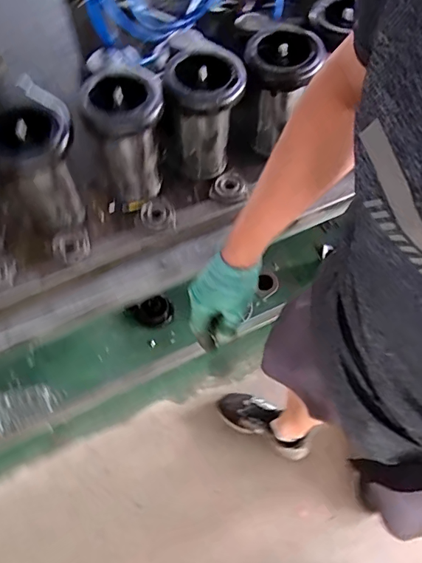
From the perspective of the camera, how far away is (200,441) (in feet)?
4.327

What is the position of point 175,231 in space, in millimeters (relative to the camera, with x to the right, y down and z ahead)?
(-58, -82, 736)

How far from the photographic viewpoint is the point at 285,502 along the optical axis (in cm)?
126.0

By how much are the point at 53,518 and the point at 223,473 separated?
1.698 ft

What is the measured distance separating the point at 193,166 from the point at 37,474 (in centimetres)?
106.7

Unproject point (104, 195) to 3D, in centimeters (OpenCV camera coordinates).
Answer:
(-18.2, -14.7, 75.8)

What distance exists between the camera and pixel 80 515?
1288mm

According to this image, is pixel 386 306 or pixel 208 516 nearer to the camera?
pixel 386 306

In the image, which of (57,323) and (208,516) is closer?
(57,323)

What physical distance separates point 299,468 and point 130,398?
0.535 meters

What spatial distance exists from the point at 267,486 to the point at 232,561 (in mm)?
213

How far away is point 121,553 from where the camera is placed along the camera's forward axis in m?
1.205

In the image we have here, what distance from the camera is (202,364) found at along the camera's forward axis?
142.9 cm

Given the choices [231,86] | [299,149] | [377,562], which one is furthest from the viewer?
[377,562]

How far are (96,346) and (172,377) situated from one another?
0.862 feet

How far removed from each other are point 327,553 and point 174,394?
60.3cm

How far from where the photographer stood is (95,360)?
1.419 m

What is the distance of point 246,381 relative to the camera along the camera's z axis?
1.425 metres

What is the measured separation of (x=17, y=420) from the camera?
1.361m

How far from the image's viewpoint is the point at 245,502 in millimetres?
1259

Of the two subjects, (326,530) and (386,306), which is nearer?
(386,306)

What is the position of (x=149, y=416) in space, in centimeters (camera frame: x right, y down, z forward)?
(-18.3, 39.9, 131.9)

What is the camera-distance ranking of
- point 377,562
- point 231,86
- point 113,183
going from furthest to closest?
point 377,562 → point 113,183 → point 231,86
